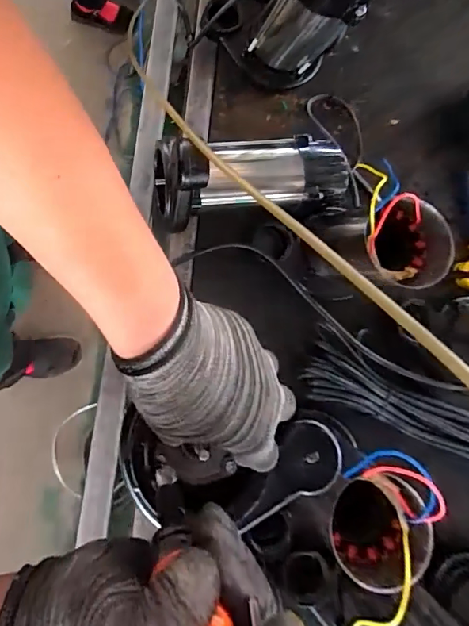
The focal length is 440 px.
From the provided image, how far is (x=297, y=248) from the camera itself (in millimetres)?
608

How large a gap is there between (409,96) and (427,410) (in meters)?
0.436

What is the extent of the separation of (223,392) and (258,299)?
0.335 metres

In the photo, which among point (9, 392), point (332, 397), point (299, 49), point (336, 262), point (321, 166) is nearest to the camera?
point (336, 262)

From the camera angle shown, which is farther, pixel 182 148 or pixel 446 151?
pixel 446 151

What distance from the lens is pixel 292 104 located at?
64.0 centimetres

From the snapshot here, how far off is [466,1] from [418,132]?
9.31 inches

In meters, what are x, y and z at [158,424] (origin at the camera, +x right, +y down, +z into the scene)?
(-0.053, 0.062, 0.308)

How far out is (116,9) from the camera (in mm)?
1160

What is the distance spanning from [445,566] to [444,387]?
20.4 centimetres

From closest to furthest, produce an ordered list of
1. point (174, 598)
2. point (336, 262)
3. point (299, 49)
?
point (174, 598)
point (336, 262)
point (299, 49)

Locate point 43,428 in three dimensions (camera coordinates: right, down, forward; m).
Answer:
(-0.534, 0.295, 1.274)

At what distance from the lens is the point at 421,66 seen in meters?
0.680

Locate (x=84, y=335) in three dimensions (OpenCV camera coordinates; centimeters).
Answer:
(-45.9, 5.3, 134.2)

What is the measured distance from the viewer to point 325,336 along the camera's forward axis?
2.076ft

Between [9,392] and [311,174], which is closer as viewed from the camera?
[311,174]

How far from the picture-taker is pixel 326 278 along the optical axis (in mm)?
632

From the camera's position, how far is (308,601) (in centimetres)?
64.2

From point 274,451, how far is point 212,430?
0.067 m

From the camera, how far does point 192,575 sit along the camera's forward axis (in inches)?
10.26

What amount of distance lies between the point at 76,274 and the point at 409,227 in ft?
1.340

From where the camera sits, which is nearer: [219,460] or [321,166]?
[219,460]

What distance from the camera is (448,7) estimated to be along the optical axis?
67.4 centimetres
